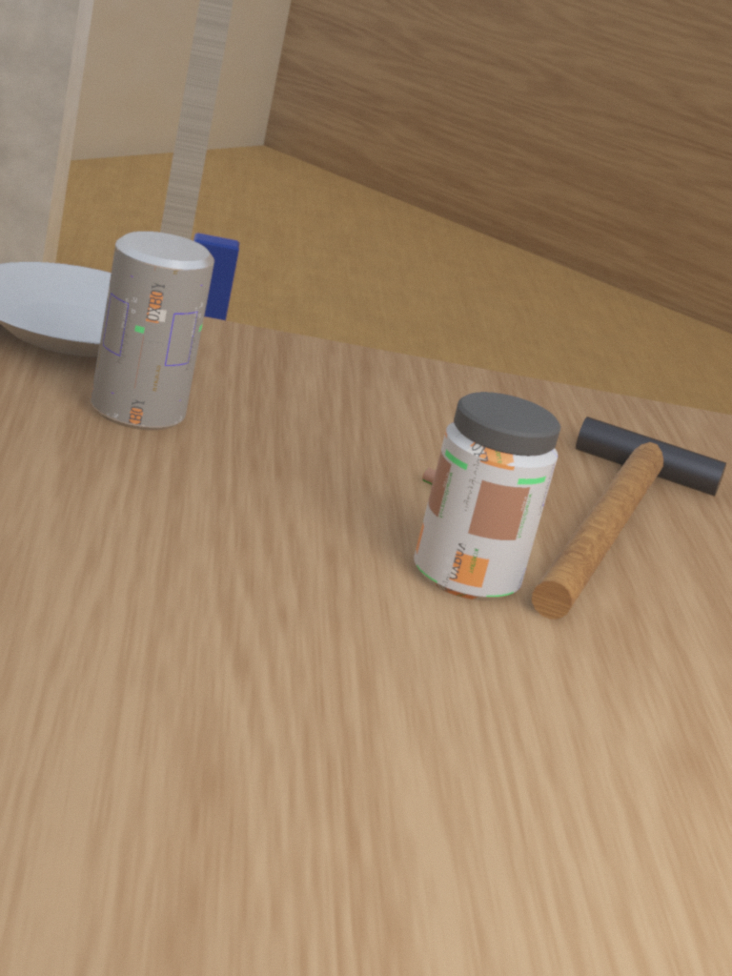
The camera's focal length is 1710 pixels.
Checking: how far is the can near <151, 330> from my camera right now? Tell me briefly. -> About 1.128 m.
Quick one: depth of the jar near <487, 496>? Answer in a sentence. -> The camera is 1.002 m from the jar near <487, 496>.
I'm checking: the hammer near <617, 504> further than 0.6 m from the camera? (Y/N) -> Y
From the camera's point of view, which is nearer: point <483, 30> or point <617, 832>? Tell me briefly. -> Point <617, 832>, I think.
Let me check the distance from the jar near <487, 496> to point <606, 261>. Tell me briefly. -> Around 3.410 m, point to point.
So how far away from us is point <673, 470> in this picture? Answer in a sentence. -> It's about 1.272 m away.
Which has the lower depth value, point <8, 249> or point <132, 501>? Answer in a sentence. -> The nearer one is point <132, 501>.
